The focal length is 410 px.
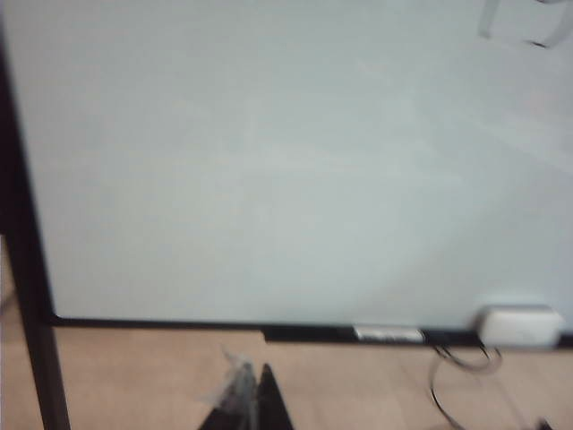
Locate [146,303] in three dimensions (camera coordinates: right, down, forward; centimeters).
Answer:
(-20.6, 12.1, 56.8)

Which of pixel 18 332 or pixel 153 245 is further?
pixel 18 332

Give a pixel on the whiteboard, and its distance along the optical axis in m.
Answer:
(269,160), 0.498 m

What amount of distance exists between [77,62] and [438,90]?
1.314ft

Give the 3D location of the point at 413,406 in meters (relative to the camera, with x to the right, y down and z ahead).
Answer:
(0.389, 0.621, 1.336)

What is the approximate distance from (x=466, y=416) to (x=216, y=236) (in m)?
1.20

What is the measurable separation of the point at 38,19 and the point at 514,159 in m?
0.57

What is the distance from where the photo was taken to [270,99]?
1.530ft

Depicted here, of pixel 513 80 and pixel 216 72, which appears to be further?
pixel 513 80

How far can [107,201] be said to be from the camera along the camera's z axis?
497 millimetres

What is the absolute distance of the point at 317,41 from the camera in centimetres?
44.5

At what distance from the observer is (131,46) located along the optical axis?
424mm

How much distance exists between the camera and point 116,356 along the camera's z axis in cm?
137.1

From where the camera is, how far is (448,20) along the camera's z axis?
0.45 m

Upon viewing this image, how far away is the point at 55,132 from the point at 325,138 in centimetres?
30.6

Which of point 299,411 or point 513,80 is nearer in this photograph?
point 513,80

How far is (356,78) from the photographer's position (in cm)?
46.6

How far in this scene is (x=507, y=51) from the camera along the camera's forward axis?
0.47m
